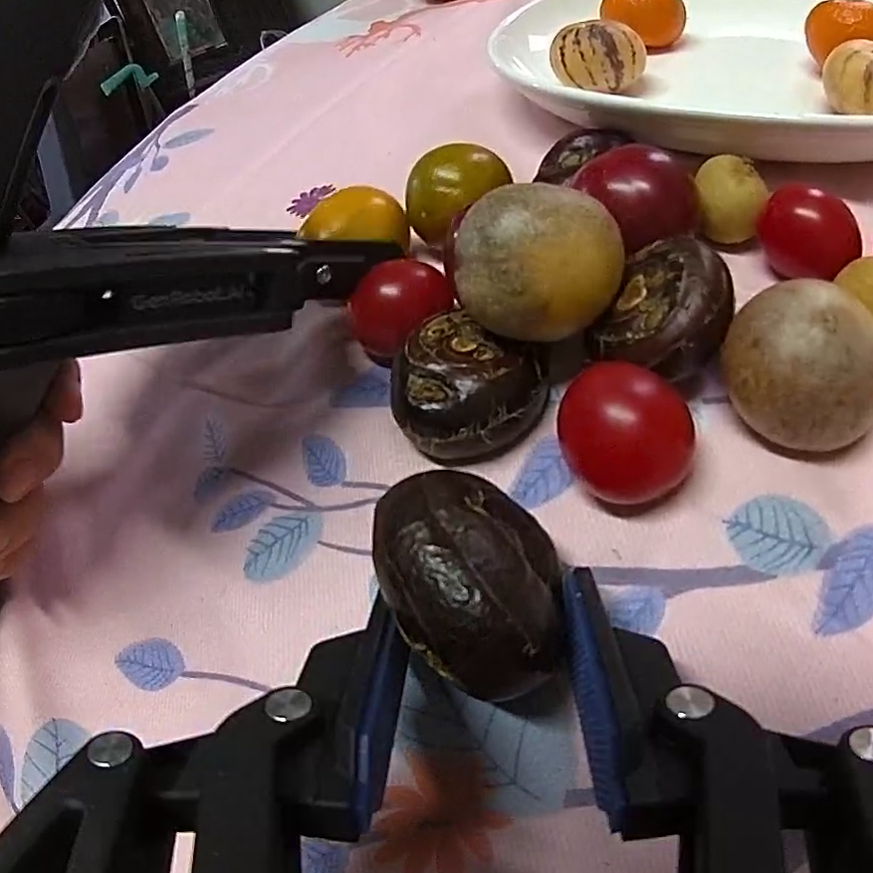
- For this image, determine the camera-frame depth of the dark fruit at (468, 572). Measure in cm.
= 9.8
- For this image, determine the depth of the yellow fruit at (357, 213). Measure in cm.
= 18.8
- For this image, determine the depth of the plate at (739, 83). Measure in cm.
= 23.4
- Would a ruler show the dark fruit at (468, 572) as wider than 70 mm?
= No.
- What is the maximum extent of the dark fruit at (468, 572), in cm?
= 4.4
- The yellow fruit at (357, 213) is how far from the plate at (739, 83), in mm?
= 189
